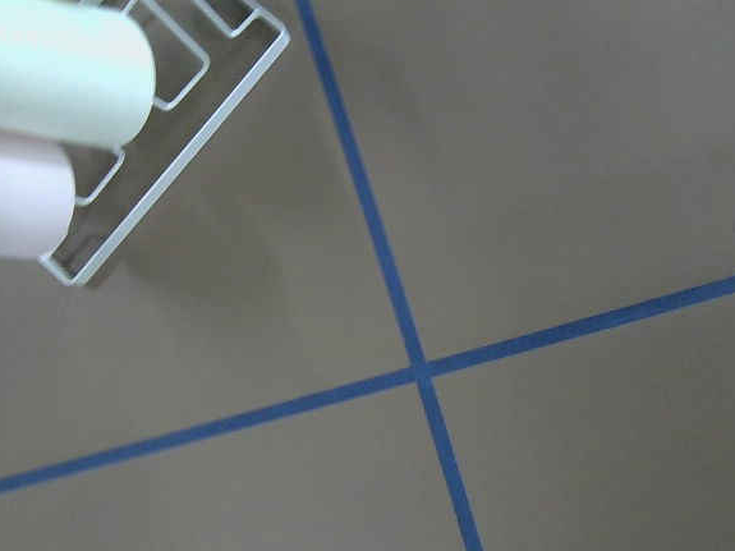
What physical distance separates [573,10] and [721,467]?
0.284 metres

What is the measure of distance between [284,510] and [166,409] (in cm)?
10.0

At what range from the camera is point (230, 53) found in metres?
0.391

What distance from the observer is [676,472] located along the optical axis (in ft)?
1.118

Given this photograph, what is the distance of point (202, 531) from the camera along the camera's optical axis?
0.374 metres

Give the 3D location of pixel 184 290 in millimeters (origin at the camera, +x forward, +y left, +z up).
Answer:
(387, 119, -10)

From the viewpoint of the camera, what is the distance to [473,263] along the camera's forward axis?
36.5 cm

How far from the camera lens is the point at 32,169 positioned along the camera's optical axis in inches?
11.30

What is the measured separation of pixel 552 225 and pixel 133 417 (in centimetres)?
29.2

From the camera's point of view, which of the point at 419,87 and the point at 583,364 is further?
the point at 419,87

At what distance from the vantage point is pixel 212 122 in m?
0.389

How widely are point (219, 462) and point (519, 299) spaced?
8.43 inches

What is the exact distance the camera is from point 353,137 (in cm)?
38.0

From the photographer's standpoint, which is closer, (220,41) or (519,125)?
(519,125)

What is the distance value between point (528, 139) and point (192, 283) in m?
0.231

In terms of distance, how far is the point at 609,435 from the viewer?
34.7 centimetres

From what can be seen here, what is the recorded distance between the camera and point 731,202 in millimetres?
348

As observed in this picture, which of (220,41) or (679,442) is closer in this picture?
(679,442)

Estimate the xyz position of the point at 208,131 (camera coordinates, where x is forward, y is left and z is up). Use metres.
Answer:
(0.389, 0.103, 0.094)

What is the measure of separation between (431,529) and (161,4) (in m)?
0.381

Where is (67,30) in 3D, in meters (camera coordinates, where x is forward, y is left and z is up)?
(0.278, 0.140, 0.114)
